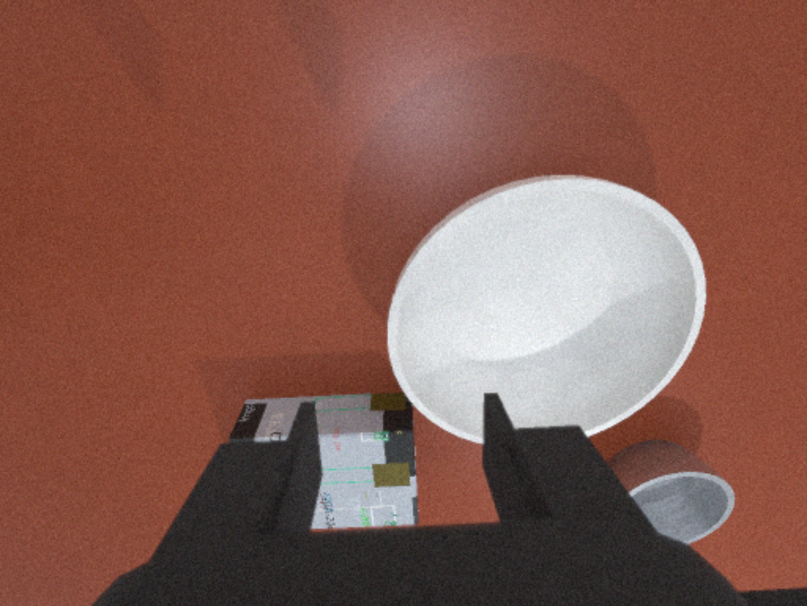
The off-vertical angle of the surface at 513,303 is 90°.
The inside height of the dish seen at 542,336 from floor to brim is 25 millimetres.
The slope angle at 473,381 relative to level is 37°.
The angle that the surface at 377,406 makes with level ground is 90°.
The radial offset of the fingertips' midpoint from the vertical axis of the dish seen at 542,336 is 49 millimetres.
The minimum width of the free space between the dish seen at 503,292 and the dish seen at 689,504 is 43 millimetres.
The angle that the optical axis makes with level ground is 61°.
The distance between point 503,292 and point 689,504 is 153 millimetres.
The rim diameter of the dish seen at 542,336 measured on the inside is 100 millimetres.
